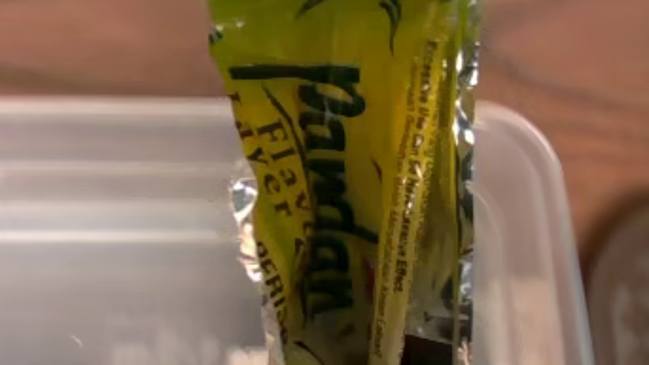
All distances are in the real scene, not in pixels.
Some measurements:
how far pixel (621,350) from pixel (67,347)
220 mm

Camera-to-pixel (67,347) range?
238 mm

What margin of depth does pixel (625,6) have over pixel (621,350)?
63 mm

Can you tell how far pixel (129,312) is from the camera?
243 mm

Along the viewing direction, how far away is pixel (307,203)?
80 mm

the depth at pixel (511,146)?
275 mm

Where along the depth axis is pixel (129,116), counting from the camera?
276 mm

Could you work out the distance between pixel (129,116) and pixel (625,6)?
243 mm

